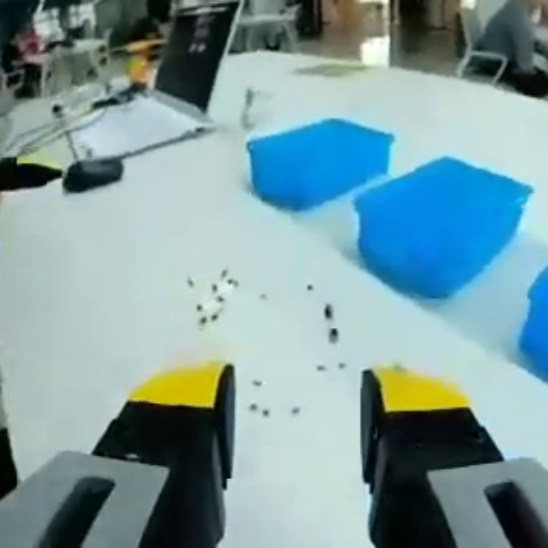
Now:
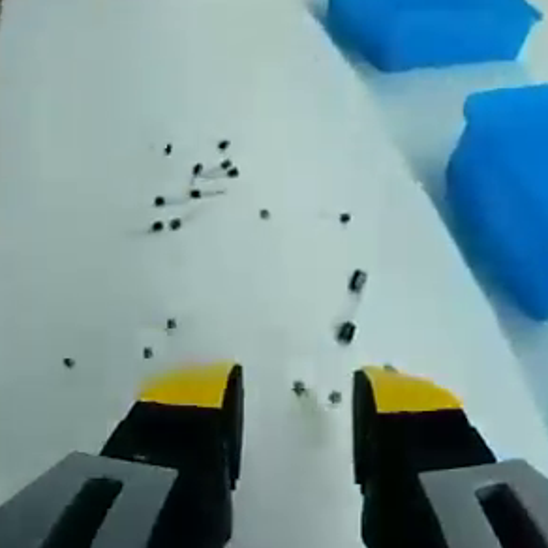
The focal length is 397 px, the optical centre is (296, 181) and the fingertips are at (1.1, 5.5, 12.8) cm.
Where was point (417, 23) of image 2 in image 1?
[315, 172]
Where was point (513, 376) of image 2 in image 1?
[446, 331]
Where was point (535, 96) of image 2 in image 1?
[399, 184]
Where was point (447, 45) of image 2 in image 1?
[340, 180]
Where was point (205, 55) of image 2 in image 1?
[185, 229]
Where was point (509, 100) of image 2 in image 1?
[382, 191]
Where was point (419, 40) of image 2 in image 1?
[319, 182]
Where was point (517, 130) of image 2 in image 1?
[391, 206]
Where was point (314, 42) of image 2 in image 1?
[253, 205]
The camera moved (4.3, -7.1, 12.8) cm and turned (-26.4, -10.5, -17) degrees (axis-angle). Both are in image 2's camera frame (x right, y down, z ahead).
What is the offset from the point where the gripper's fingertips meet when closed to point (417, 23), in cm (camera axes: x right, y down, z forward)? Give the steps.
In image 1: (315, 172)
Lens distortion: too large to triangulate
Depth ≈ 25.1 cm
Right of the camera ≈ 8.4 cm
Down from the camera ≈ -11.0 cm
From the fingertips = (right, down, depth) - fingertips = (8.4, -11.0, 25.1) - (1.1, 5.5, 12.8) = (7.3, -16.5, 12.3) cm
Would closing now pinch that exact spot? no
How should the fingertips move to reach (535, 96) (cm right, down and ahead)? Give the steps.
In image 1: (399, 184)
Lens distortion: too large to triangulate
Depth ≈ 20.3 cm
Right of the camera ≈ 14.4 cm
Down from the camera ≈ -5.1 cm
From the fingertips = (right, down, depth) - fingertips = (14.4, -5.1, 20.3) - (1.1, 5.5, 12.8) = (13.3, -10.6, 7.5) cm
Would closing now pinch that exact spot? no
